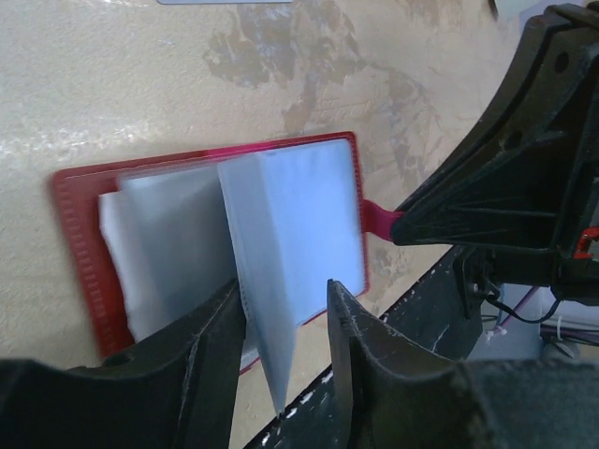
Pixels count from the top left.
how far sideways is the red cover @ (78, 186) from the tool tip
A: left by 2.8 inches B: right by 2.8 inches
A
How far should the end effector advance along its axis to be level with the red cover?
0.5 inches
